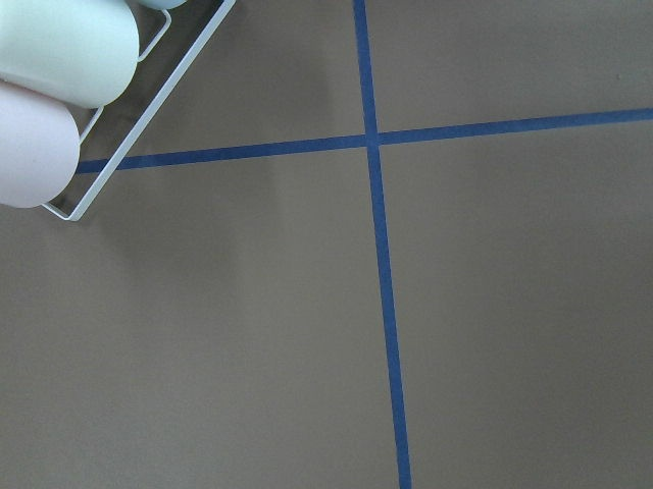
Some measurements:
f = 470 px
* **the spot at pixel x=288, y=422 depth value:** 38.9 cm
* **point-to-point distance the spot at pixel x=11, y=294–the spot at pixel x=571, y=59:** 49.9 cm
* **Euclidean the spot at pixel x=574, y=368–the spot at pixel x=567, y=126:** 19.9 cm
* **depth of the spot at pixel x=567, y=126:** 39.0 cm
* **sensor-to-spot at pixel x=574, y=368 distance:** 39.0 cm
* **Euclidean distance the spot at pixel x=288, y=422 to the spot at pixel x=411, y=133:** 25.7 cm
* **range to the spot at pixel x=411, y=133:** 39.0 cm
